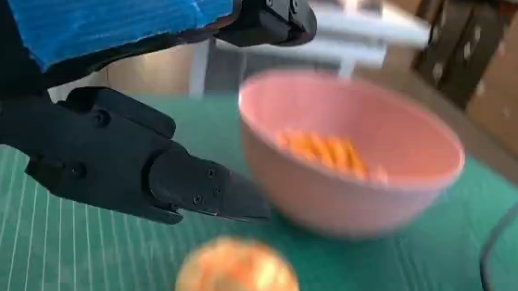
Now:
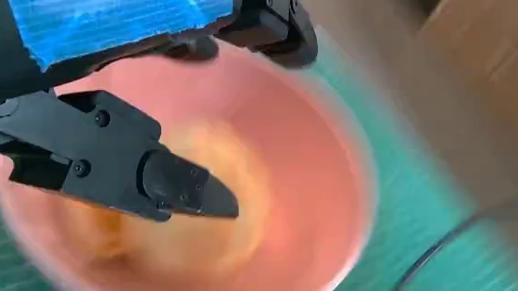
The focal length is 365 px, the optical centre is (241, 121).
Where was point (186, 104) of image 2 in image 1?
[310, 124]
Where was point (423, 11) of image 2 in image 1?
[464, 96]
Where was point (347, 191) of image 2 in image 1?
[443, 152]
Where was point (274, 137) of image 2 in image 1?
[378, 139]
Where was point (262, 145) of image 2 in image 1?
[369, 147]
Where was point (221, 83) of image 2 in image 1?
[333, 108]
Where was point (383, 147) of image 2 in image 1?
hidden
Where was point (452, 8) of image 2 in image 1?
[493, 88]
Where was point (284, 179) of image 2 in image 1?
[391, 165]
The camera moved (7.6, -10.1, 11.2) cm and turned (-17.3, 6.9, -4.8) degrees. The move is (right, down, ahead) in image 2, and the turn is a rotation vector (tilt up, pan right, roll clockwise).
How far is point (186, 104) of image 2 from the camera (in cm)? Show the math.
In image 1: (310, 124)
Lens distortion: small
Corrected for the turn = (310, 124) rotated by (17.3, -6.9, 4.8) degrees = (271, 16)
Parallax in y = 16 - 104 = -88 px
Pixels from centre = 16 - 121 = -105 px
Depth = (focal length · move down - pixels from centre · move ahead) / parallax = (365 · (-10.1) - (-105) · 11.2) / (-88) = (-3686.5 - (-1176)) / (-88) = -2510.5 / (-88) = 28.5 cm
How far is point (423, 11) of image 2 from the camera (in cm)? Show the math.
In image 1: (464, 96)
Lens distortion: small
Corrected for the turn = (464, 96) rotated by (17.3, -6.9, 4.8) degrees = (424, 2)
Parallax in y = 2 - 11 = -9 px, too small to triangulate
Depth by eye ≈ 264.7 cm
